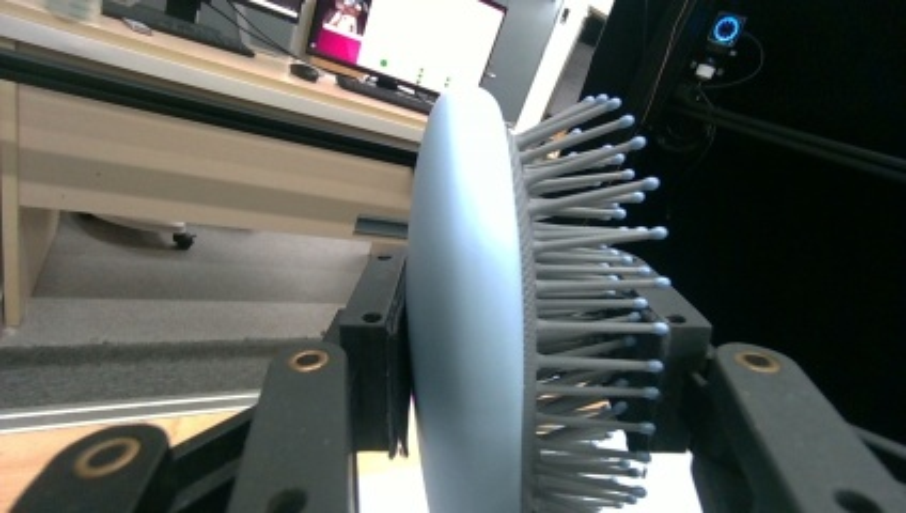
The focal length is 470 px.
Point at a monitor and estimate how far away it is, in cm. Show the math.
Position in the image: (413, 41)
Endpoints: (306, 47), (492, 47)
Span in the image = 492 - 306 = 186 px
True span ≈ 64.9 cm
Distance from the camera = focal length · true span / span in the image = 470 · 64.9 / 186 = 164.0 cm
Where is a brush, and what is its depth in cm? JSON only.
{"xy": [524, 441], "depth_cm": 6.9}
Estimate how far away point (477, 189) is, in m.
0.07
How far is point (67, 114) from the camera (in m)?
0.98
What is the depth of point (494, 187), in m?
0.07
